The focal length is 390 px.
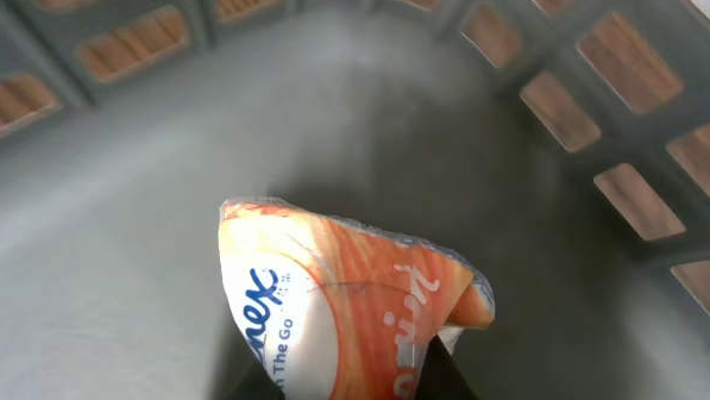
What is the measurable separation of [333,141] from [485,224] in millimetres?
58

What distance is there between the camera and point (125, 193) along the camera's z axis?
110 mm

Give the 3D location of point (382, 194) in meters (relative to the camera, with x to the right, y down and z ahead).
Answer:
(0.009, -0.002, 0.126)

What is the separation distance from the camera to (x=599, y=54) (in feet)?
0.353

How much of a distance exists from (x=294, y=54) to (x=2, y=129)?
8.4cm

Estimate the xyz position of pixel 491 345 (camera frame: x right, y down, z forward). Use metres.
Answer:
(0.042, 0.045, 0.119)

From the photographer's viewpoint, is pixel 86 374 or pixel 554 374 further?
pixel 554 374

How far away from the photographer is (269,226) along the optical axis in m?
0.071

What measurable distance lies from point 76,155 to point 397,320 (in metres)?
0.102

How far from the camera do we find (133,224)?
0.108 meters

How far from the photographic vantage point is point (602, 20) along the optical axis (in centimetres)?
10.3

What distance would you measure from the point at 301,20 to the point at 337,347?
109 millimetres

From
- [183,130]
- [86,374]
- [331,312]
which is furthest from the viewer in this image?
[183,130]

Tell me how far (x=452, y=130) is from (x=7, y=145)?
13.3cm

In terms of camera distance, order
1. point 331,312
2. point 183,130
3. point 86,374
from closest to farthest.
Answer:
point 331,312, point 86,374, point 183,130

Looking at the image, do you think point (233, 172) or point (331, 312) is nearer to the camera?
point (331, 312)

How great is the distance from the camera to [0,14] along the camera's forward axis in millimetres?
78

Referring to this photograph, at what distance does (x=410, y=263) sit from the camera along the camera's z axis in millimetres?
71

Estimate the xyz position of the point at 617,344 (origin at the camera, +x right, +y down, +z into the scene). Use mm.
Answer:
(86, 47, 125)

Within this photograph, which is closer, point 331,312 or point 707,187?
point 331,312

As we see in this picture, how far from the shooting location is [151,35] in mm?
104

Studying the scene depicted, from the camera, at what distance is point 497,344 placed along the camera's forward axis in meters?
0.119

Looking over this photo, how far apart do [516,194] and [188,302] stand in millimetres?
110
